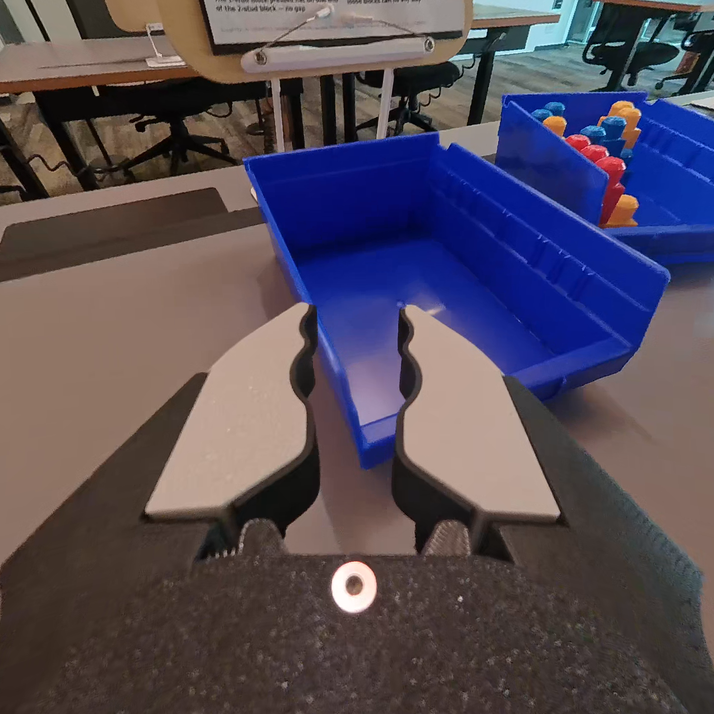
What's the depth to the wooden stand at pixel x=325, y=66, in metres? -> 0.369
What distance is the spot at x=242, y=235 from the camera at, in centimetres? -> 43.7
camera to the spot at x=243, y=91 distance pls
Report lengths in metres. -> 1.422
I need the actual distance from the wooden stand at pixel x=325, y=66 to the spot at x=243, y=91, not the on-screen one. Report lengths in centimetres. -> 137.7
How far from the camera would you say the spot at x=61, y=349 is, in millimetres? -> 317
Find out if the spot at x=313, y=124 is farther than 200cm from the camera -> Yes.
